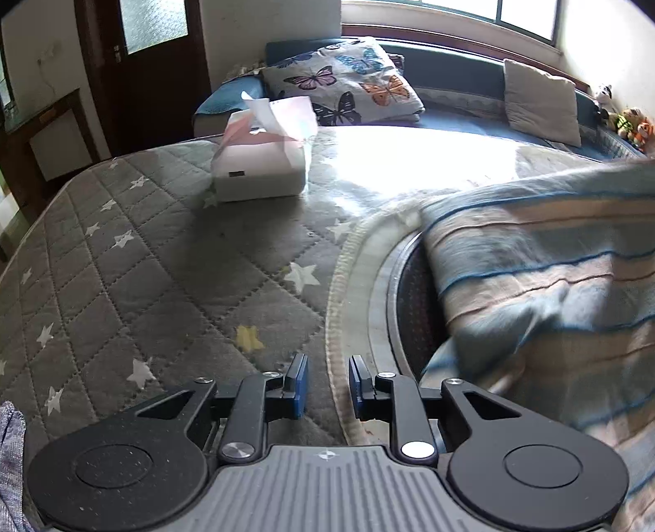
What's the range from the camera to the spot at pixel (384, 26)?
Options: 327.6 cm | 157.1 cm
157.1 cm
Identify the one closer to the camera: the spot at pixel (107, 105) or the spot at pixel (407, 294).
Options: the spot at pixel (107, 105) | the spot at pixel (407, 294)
the spot at pixel (407, 294)
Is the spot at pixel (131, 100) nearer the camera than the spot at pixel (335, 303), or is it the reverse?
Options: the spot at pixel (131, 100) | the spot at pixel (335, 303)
the spot at pixel (335, 303)
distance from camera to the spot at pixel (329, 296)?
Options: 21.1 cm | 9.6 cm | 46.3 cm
21.1 cm
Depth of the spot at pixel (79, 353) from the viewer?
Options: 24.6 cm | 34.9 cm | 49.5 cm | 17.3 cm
17.3 cm
